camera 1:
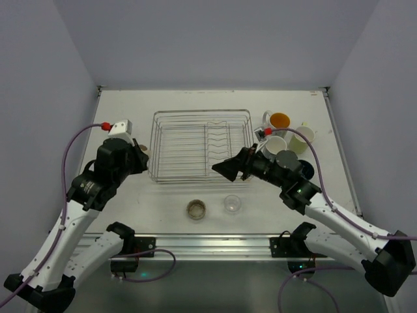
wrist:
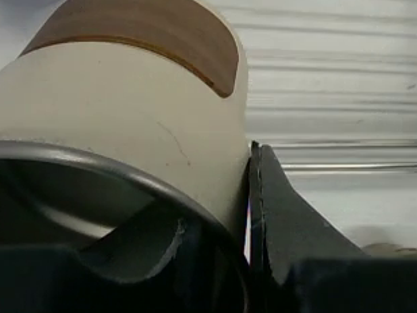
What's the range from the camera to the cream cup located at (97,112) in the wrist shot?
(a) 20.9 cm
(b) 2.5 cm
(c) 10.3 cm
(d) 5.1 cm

c

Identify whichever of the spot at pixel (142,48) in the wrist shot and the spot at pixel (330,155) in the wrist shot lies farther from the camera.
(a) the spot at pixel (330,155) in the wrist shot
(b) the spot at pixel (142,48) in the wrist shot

a

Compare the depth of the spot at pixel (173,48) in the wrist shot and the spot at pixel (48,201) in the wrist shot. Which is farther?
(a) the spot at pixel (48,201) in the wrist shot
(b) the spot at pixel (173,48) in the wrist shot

a

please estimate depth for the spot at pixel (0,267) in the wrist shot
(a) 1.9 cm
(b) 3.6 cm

b

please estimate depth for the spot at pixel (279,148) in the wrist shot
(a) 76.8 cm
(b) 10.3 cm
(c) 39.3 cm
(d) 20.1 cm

c

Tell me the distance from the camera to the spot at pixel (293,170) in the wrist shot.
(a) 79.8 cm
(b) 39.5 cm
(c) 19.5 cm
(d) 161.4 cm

b

